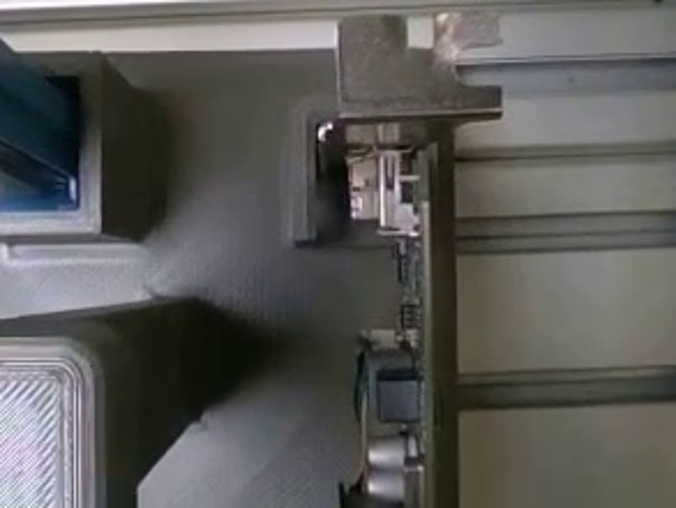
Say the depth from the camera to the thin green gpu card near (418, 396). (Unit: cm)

Roughly 15.0 centimetres from the viewpoint.

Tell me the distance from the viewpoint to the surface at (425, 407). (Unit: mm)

Its depth is about 145 millimetres.

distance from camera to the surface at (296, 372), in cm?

Around 22.6 centimetres.

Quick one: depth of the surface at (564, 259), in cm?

Depth: 23.5 centimetres.

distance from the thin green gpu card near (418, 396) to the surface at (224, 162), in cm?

roughly 9.9 centimetres

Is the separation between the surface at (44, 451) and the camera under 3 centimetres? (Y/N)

N

